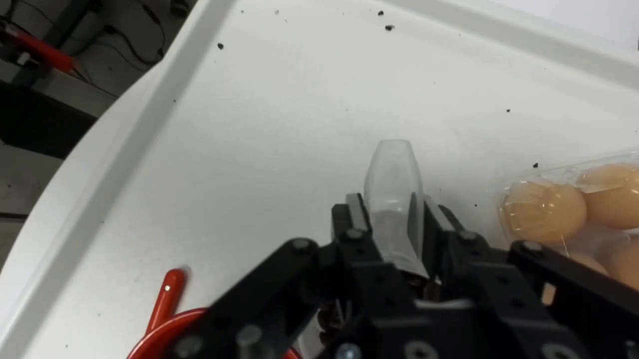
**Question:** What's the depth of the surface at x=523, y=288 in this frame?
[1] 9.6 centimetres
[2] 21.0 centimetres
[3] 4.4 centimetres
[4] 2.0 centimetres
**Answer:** 1

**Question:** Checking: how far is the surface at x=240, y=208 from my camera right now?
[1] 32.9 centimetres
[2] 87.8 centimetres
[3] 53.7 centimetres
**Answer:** 1

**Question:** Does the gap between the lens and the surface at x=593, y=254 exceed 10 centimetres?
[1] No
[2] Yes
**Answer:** 2

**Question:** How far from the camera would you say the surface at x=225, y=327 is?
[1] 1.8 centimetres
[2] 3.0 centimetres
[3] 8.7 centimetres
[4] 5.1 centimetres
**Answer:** 3

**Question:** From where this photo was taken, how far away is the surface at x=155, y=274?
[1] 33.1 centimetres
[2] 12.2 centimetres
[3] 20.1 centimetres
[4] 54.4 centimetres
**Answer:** 1

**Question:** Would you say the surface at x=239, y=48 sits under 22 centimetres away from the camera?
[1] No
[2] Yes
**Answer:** 1

